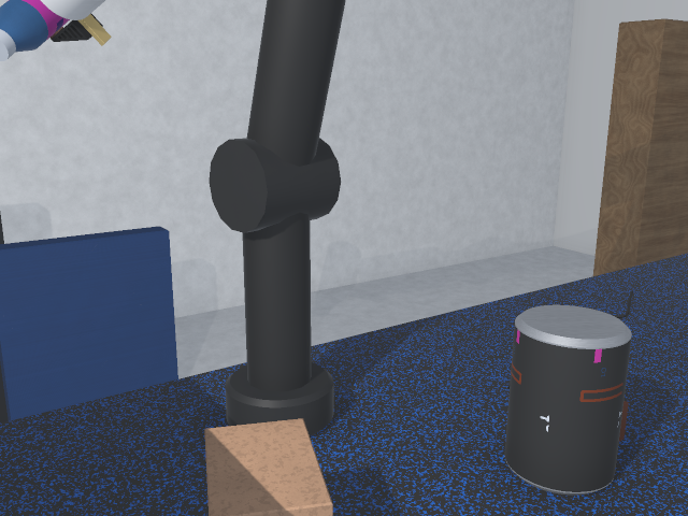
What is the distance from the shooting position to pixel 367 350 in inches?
26.48

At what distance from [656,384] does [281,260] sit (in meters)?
0.368

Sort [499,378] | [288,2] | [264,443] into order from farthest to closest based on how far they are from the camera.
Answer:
[499,378]
[288,2]
[264,443]

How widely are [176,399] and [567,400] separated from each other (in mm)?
323

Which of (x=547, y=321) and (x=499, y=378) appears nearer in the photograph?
(x=547, y=321)

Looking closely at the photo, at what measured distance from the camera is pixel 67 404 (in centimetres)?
209.2

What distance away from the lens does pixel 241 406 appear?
497 millimetres

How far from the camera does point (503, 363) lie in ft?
2.110

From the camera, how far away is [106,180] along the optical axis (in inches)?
110.35

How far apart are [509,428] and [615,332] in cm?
10.0

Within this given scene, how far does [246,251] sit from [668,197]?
201.7 cm

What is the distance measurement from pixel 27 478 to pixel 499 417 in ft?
1.162

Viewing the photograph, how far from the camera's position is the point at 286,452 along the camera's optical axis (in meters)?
0.340

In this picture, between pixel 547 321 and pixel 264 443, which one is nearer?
pixel 264 443

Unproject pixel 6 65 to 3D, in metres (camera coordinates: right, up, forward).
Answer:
(-1.277, 0.731, 2.508)

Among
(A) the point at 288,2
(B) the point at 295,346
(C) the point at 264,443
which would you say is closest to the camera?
(C) the point at 264,443

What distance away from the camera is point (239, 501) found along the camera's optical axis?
300mm

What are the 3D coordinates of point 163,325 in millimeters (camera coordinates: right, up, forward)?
(-604, -225, 2220)

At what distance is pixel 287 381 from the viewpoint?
1.652 feet

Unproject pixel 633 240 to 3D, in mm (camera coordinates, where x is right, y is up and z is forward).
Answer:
(929, 57, 2122)

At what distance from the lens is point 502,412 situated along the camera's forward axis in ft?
1.797

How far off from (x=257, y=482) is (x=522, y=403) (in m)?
0.203
